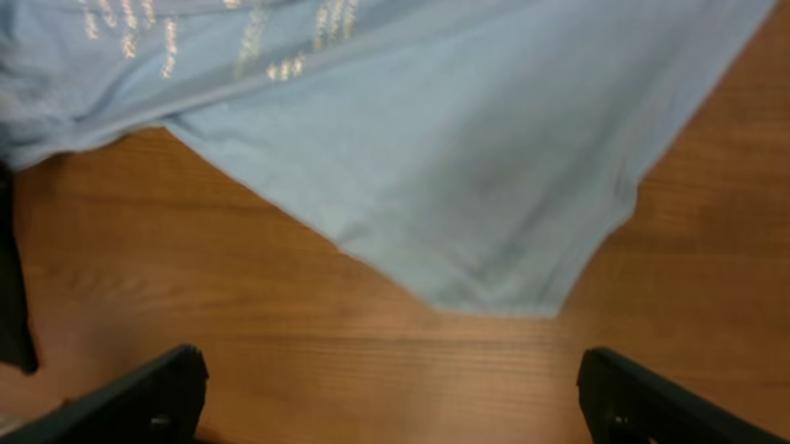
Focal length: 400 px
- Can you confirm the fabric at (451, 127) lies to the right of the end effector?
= yes
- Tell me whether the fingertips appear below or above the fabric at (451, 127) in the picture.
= below
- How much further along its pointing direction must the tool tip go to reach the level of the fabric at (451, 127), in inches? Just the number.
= 8.0
